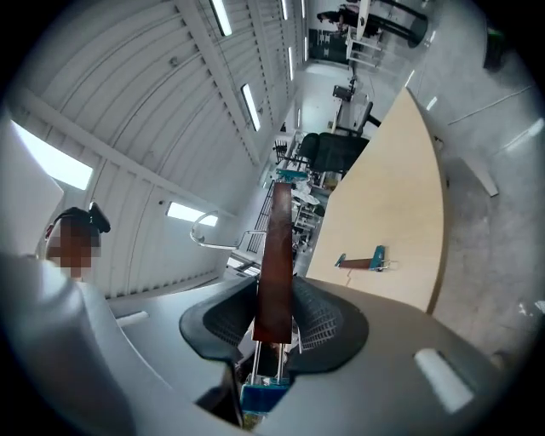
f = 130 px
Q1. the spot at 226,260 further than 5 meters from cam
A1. no

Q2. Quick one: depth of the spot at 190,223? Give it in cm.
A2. Depth: 229.2 centimeters.

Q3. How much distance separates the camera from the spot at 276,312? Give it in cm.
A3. Depth: 8.9 centimeters.

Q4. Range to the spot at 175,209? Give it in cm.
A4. 149.8 centimeters.

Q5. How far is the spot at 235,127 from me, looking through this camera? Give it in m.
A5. Approximately 2.560 meters.

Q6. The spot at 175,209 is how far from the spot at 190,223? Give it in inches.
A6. Just about 35.0 inches.

